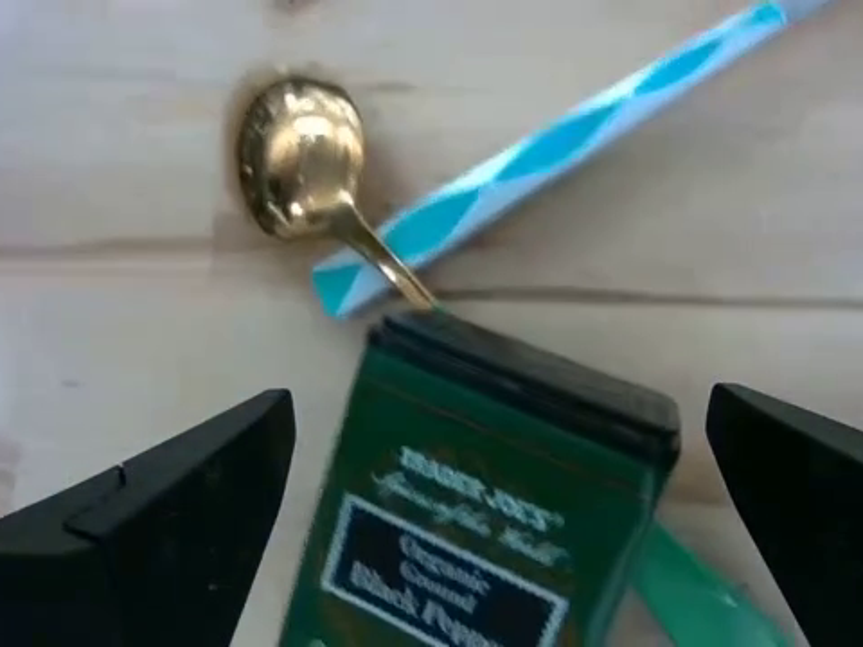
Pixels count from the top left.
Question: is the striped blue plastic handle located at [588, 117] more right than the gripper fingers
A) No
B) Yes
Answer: B

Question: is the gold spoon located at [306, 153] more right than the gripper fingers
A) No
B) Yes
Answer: A

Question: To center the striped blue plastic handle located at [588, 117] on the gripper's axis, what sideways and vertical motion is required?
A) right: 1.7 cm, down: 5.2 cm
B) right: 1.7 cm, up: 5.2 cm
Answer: B

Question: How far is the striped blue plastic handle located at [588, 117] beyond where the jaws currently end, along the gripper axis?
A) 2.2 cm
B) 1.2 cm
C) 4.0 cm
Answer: C

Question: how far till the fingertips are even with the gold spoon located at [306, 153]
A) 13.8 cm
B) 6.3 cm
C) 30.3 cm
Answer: B

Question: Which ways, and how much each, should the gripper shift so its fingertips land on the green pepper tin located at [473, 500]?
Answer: Left: 0.8 cm, down: 0.9 cm, back: 1.1 cm.

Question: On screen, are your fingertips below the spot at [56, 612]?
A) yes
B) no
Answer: B

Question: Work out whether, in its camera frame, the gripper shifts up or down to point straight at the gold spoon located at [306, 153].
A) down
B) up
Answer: B

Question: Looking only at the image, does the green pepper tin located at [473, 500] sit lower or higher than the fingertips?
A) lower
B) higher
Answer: A

